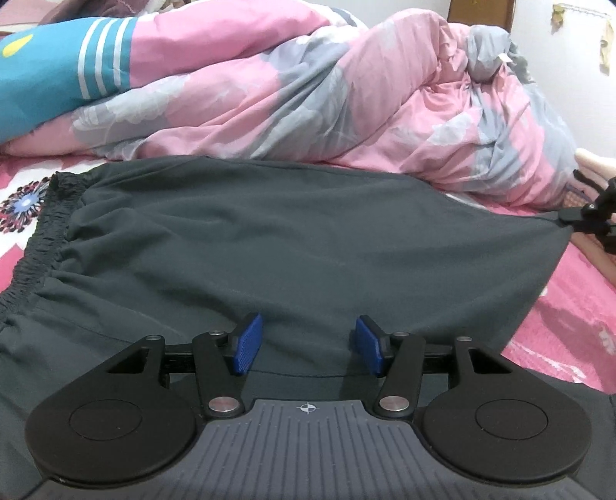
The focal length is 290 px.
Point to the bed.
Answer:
[558,307]

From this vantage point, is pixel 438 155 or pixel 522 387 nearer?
pixel 522 387

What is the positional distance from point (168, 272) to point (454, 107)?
502mm

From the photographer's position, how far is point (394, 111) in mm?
398

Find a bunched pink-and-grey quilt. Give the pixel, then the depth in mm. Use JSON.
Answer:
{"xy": [346, 96], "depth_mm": 341}

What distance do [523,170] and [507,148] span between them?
5.8cm

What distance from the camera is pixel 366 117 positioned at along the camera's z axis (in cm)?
37.9

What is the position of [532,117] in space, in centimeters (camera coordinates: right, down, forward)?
(48.0, -29.0, 42.7)

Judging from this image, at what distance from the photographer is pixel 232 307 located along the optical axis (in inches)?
5.74

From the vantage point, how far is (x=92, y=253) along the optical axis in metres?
0.157

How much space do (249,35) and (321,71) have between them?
0.141 meters

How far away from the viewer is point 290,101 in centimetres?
31.5

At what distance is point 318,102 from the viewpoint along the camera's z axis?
323mm

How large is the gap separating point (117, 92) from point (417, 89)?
480 millimetres

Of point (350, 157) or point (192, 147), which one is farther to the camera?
point (350, 157)

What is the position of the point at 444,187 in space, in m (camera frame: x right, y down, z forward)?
(0.219, -0.106, 0.424)

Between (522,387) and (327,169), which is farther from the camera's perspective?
(327,169)

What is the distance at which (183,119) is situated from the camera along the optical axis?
305 mm

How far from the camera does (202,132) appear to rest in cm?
30.7
